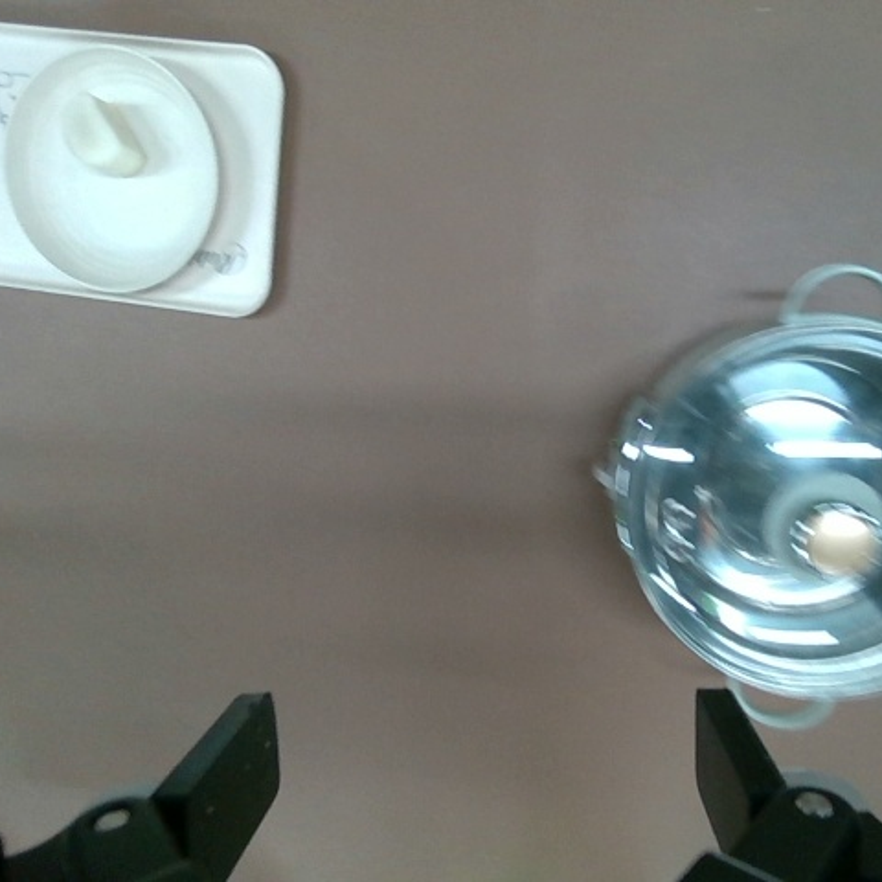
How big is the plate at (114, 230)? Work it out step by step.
Real size ≈ 20.4 cm
Edge pixels: (58, 62), (167, 279)
Size in the image = √((167 - 58)² + (279 - 62)²) = 243 px
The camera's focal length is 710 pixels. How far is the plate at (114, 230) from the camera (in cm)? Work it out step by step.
Distance from the camera = focal length · real size / size in the image = 710 · 20.4 / 243 = 59.6 cm
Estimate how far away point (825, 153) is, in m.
0.53
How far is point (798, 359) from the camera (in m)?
0.49
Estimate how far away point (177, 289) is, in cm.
62.4
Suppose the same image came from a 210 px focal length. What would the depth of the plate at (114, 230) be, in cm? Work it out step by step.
Distance from the camera = focal length · real size / size in the image = 210 · 20.4 / 243 = 17.6 cm
